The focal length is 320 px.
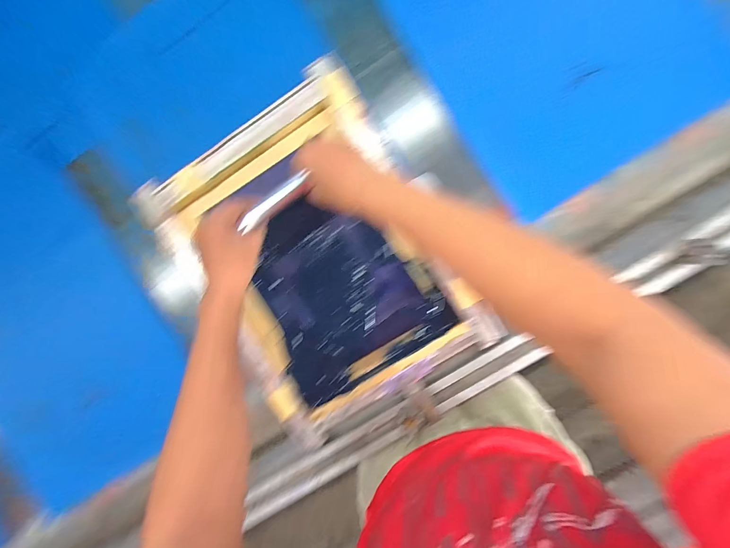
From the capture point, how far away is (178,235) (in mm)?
499

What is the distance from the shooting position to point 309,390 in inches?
20.80

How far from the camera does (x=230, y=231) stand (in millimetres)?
390

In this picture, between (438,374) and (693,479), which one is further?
(438,374)

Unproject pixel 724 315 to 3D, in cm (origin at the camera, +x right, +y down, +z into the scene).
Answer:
(130.7, 15.0, 116.4)

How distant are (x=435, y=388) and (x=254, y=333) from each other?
30.7 cm

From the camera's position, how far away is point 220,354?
0.34m

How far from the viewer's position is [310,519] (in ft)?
5.07

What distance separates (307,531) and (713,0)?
2.09m

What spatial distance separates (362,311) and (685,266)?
1.571 ft

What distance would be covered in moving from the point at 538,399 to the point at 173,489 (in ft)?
1.78

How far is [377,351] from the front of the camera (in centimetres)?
53.3

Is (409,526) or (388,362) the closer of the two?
(409,526)

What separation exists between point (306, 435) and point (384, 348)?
0.633 ft

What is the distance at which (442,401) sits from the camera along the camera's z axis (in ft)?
1.66

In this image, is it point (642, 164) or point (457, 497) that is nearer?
point (457, 497)

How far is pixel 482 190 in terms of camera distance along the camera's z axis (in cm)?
51.2

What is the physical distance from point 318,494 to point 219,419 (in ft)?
5.21

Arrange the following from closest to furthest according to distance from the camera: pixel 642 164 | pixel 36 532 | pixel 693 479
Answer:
pixel 693 479, pixel 642 164, pixel 36 532

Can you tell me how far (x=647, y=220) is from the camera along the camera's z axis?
51.2 cm

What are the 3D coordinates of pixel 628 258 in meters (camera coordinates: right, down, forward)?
(0.422, -0.025, 0.514)

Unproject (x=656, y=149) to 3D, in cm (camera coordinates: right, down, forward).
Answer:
(45.3, -19.3, 49.7)

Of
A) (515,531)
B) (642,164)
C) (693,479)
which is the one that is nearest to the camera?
(693,479)
